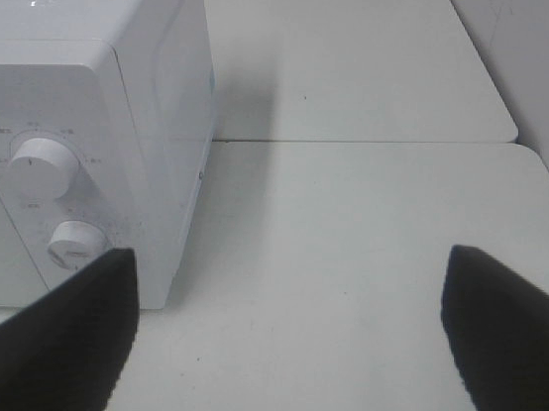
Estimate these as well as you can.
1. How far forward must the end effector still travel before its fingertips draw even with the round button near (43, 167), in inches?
About 7.0 in.
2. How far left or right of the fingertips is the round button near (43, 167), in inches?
5.7 in left.
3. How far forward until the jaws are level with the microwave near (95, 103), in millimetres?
About 184 mm.
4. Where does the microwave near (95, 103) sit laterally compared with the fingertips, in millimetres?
110 mm left.
